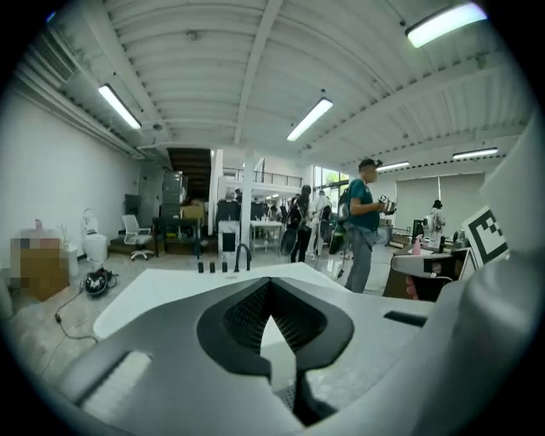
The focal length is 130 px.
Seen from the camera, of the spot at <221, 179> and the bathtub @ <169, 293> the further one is the spot at <221, 179>.
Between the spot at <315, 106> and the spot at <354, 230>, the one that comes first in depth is the spot at <354, 230>.
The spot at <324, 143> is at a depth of 263 cm.
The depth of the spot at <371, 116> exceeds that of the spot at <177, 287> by 75 cm.
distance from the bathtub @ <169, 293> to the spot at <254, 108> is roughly 275 cm
